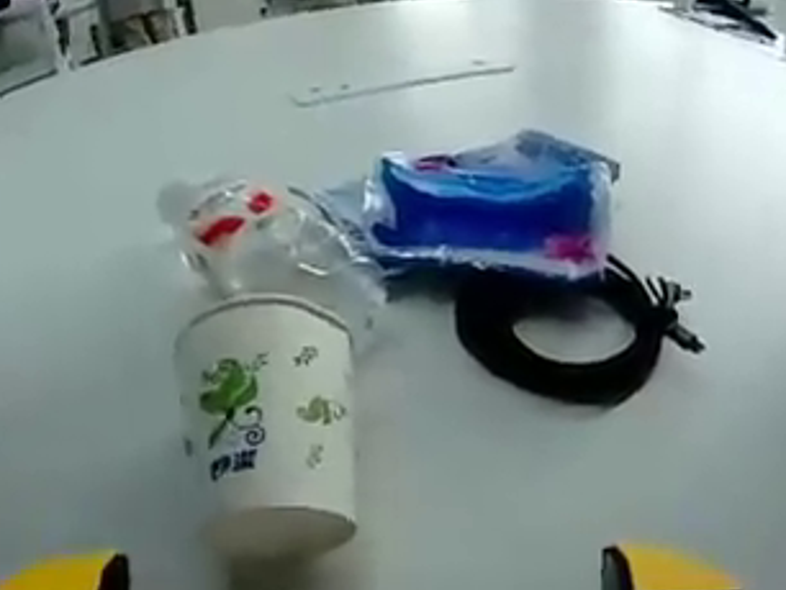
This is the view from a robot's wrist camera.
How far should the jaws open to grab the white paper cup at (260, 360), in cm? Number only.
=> 5.7
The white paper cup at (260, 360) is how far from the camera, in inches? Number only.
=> 7.2
